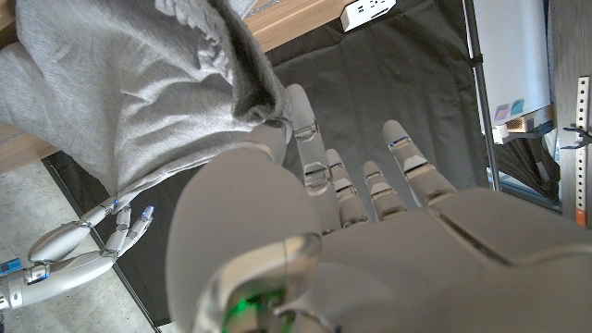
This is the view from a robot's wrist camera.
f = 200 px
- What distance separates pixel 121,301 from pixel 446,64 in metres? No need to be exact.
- 1.63 m
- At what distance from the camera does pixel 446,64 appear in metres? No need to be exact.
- 0.65 m
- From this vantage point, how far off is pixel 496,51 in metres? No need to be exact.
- 1.09 m
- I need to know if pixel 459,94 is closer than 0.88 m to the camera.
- yep
